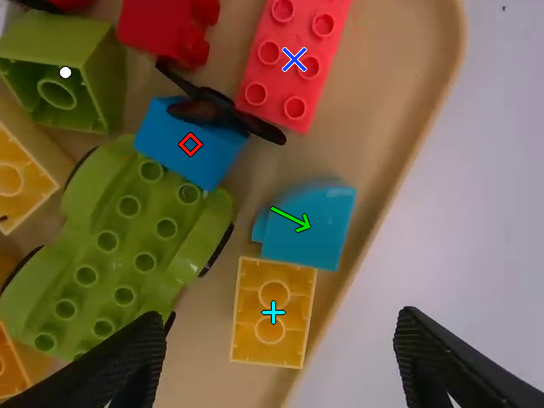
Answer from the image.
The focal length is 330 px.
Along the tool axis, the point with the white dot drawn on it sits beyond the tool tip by 5.7 cm.
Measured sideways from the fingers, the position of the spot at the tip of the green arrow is 1.0 cm right.
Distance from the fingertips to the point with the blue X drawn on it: 10.0 cm.
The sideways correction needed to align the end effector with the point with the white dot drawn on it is 7.7 cm left.
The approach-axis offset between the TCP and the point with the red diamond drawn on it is 4.3 cm.
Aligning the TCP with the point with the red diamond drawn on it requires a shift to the left.
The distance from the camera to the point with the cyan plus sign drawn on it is 14.1 cm.
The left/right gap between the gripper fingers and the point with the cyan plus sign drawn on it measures 0.3 cm left.
